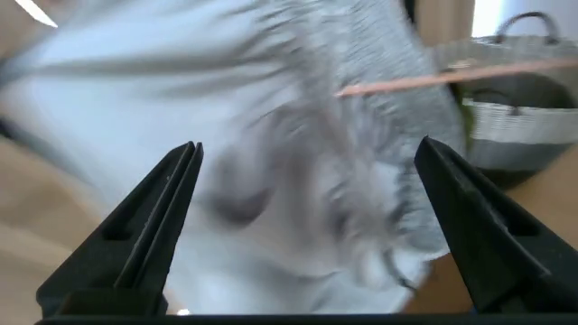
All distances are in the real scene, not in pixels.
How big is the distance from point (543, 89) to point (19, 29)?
1.187m

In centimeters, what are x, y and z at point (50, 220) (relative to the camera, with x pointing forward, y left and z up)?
(68.8, 54.6, -14.3)

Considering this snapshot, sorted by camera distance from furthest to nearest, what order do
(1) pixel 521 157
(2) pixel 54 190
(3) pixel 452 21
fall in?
(3) pixel 452 21 > (1) pixel 521 157 > (2) pixel 54 190

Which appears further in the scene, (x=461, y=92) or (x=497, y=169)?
(x=497, y=169)

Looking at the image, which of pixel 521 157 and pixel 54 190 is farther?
pixel 521 157

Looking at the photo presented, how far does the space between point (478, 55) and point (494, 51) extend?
0.144 feet

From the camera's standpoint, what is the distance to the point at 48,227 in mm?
692

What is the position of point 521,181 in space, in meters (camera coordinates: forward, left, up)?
(0.960, -0.799, -0.073)

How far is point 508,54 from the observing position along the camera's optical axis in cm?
90.4

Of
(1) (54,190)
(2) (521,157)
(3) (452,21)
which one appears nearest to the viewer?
(1) (54,190)

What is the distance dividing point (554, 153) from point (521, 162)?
79 mm

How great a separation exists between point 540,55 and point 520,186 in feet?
1.399

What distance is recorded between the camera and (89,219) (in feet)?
2.463

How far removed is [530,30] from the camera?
46.16 inches

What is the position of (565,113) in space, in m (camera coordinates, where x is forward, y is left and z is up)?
(0.713, -0.703, 0.115)

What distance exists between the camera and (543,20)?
1.133 m

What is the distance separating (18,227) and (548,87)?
136.1cm

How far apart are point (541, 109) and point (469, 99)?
17.6cm

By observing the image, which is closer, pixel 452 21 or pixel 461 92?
pixel 461 92

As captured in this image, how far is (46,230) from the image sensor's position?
0.691 meters

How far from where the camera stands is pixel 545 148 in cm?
81.4

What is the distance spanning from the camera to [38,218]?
669 millimetres

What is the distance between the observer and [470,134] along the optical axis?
823 mm
